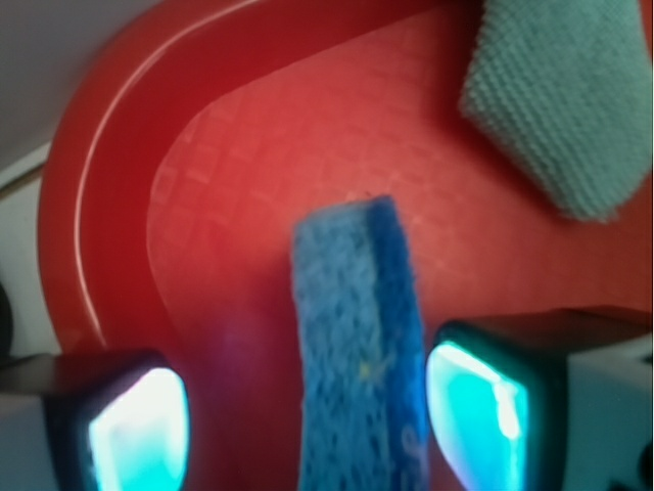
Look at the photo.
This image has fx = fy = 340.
(1) Estimate the camera's range to point (107, 80). Measure in cm. Answer in JSON.
Solution: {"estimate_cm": 7.5}
(2) What distance separates point (160, 42) from the camera, in cm? Answer in JSON.
Solution: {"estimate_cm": 7.5}
(3) Can you tell how far point (141, 40) is from the camera, in cm? Answer in JSON.
Solution: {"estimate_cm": 7.5}
(4) Guess how far point (64, 252) is from the lens. Measure in cm. Answer in JSON.
Solution: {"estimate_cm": 7.4}
(5) What's the camera's distance to point (140, 59), in cm? Answer in JSON.
Solution: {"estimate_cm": 7.5}
(6) Estimate the camera's range to point (534, 203). Measure in cm. Answer in JSON.
Solution: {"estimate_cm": 9.3}
